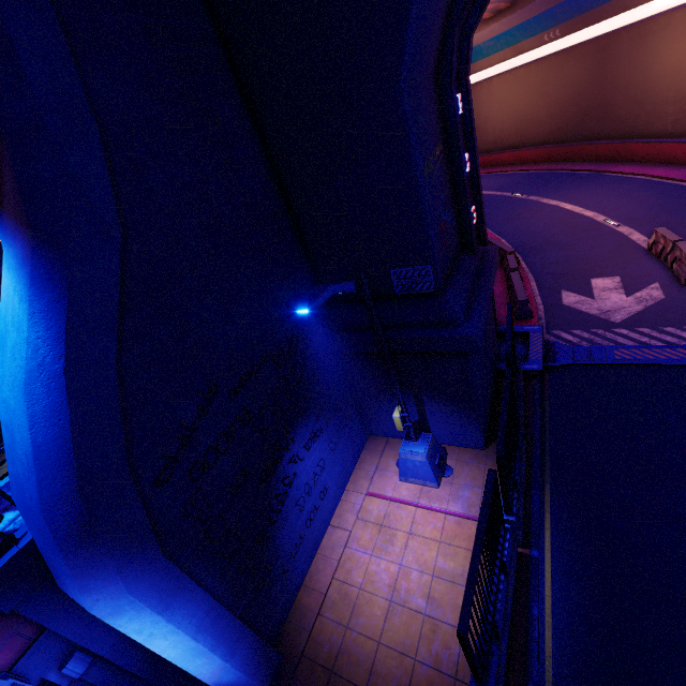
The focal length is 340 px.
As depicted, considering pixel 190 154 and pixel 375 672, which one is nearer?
pixel 190 154

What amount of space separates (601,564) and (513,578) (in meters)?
1.72

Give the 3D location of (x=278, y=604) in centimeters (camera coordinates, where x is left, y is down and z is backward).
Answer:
(134, 540, -709)

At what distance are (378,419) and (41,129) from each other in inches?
354

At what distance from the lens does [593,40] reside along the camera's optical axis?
76.8 feet

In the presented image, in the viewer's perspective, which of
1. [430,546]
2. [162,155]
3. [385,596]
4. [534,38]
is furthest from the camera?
[534,38]

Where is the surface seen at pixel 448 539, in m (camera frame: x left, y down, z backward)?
(-2.32, 4.33, -7.55)

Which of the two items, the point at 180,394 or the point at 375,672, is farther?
the point at 375,672

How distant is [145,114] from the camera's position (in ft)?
16.1

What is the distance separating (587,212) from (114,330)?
2370 centimetres

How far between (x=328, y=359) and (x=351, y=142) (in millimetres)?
4885

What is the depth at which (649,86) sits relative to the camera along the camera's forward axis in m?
21.3

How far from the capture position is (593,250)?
15922 mm

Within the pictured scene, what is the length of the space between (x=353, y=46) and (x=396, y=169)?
1.91 meters

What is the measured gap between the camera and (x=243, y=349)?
6426 mm

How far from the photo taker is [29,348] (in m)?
3.75

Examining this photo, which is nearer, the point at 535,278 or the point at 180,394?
the point at 180,394

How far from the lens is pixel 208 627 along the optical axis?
529 cm

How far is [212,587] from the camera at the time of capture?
575 centimetres

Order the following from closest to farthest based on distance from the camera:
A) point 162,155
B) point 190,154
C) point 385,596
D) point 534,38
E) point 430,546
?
point 162,155 < point 190,154 < point 385,596 < point 430,546 < point 534,38

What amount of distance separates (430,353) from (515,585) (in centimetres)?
475

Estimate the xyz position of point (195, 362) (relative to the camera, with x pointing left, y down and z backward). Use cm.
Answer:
(238, 32, -555)

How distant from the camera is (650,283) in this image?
1270cm
